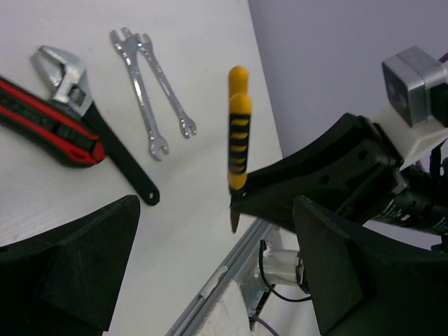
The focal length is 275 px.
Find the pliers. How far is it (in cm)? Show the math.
Position in the image: (238, 126)
Edge pixels: (228, 149), (248, 149)
Apparent size = 248 - 228 = 20 px
True size ≈ 1.3 cm
Depth = focal length · true size / apparent size = 275 · 1.3 / 20 = 17.9 cm
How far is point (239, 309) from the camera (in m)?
0.449
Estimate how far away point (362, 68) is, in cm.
59.7
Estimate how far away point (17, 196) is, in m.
0.212
